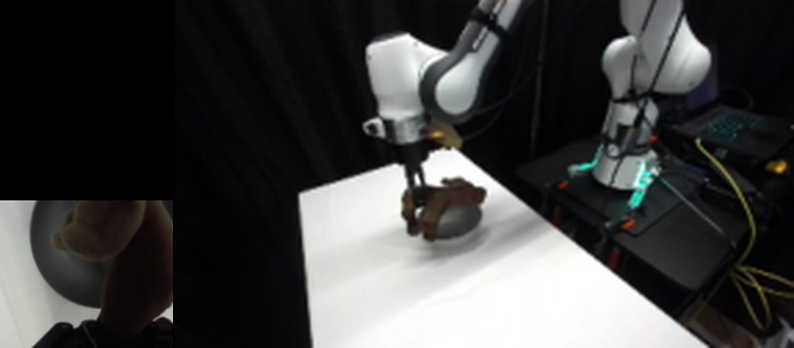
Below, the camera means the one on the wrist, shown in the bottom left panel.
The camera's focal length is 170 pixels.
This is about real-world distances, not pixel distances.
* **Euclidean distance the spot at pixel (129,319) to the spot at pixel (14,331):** 0.256 m.
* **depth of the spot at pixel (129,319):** 0.103 m.
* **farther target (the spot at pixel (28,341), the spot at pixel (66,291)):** The spot at pixel (28,341).
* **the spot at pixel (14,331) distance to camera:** 0.286 m.
